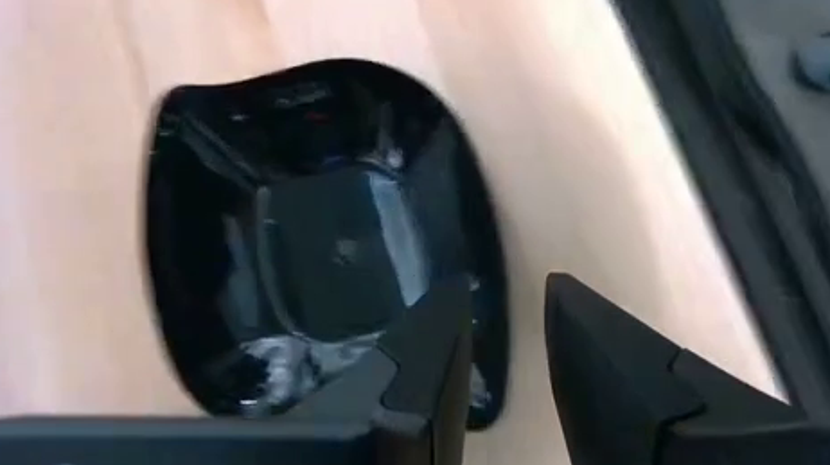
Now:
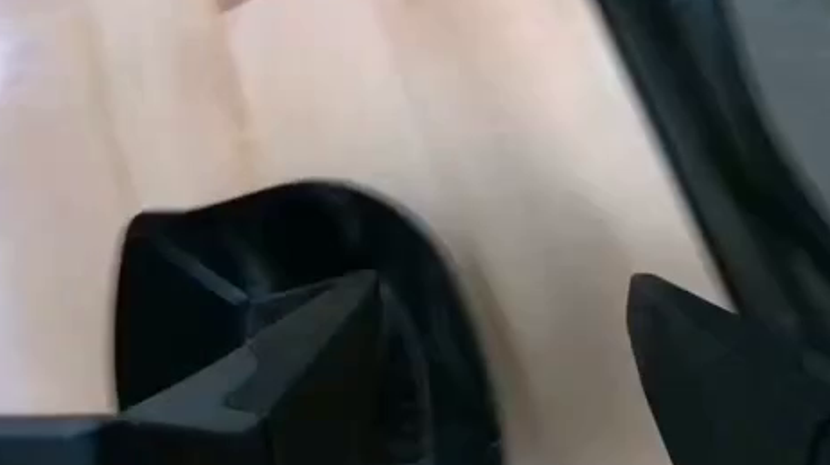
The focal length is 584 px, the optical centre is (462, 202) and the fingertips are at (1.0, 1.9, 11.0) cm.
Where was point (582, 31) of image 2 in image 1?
out of view
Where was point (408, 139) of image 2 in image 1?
[420, 43]
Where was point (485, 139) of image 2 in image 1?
[490, 45]
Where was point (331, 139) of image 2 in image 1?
[346, 41]
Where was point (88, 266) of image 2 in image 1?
[108, 155]
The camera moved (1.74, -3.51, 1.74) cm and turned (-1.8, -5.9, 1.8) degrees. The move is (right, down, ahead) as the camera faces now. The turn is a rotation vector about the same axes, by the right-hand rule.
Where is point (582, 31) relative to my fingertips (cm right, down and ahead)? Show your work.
Same point in image 1: out of view, so can't triangulate
Depth by eye ≈ 14.6 cm
Right of the camera = (x - centre x) × depth / focal length = (582 - 462) × 14.6 / 584 = 3.0 cm
Down from the camera = (y - centre y) × depth / focal length = (31 - 202) × 14.6 / 584 = -4.3 cm
From the fingertips = (right, down, depth) - fingertips = (3.0, -4.3, 14.6) - (1.0, 1.9, 11.0) = (2.0, -6.2, 3.6) cm
Between the fingers? no
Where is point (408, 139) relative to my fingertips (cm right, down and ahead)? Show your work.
Same point in image 1: (420, 43)
Lens distortion: small
With the camera's turn undone = (420, 43) rotated by (1.8, 5.9, -1.8) degrees = (475, 24)
Parallax in y = 24 - 139 = -115 px
Pixels from centre = 24 - 202 = -178 px
Depth = (focal length × move down - pixels from centre × move ahead) / parallax = (584 × (-3.51) - (-178) × 1.74) / (-115) = (-2049.84 - (-309.72)) / (-115) = -1740.12 / (-115) = 15.1 cm
Right of the camera = (x - centre x) × depth / focal length = (408 - 462) × 15.1 / 584 = -1.4 cm
Down from the camera = (y - centre y) × depth / focal length = (139 - 202) × 15.1 / 584 = -1.6 cm
From the fingertips = (right, down, depth) - fingertips = (-1.4, -1.6, 15.1) - (1.0, 1.9, 11.0) = (-2.4, -3.5, 4.1) cm
Between the fingers? no
